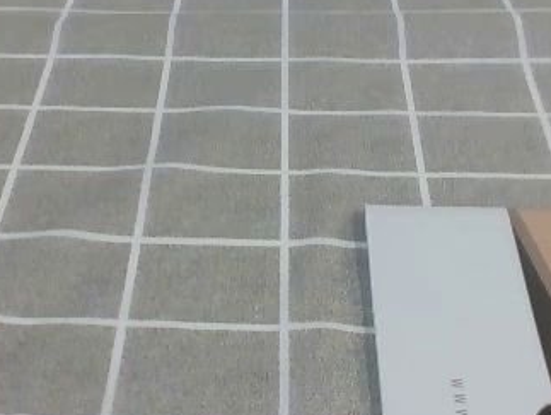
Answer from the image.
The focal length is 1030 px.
Q1. I need to know: is the spot at pixel (299, 311) over 200 mm from the camera?
A1. Yes

Q2. I want the one farther from the camera, the spot at pixel (533, 388) or the spot at pixel (458, 41).
A2. The spot at pixel (458, 41)

Q3. Can you tell if the spot at pixel (302, 65) is more than 950 mm away from the camera?
A3. No

Q4. Is the spot at pixel (529, 168) farther from the camera than the spot at pixel (195, 313)?
A4. Yes

